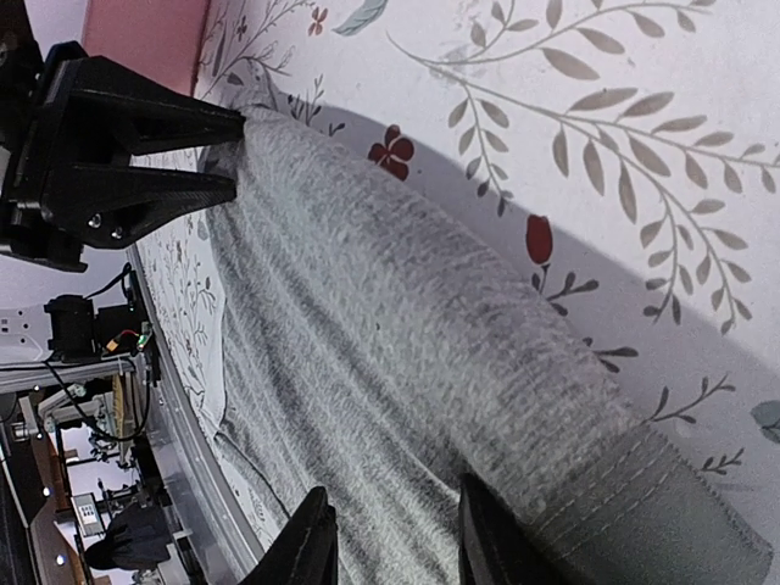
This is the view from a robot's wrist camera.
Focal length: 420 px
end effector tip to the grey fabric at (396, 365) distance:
35 millimeters.
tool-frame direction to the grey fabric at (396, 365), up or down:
Up.
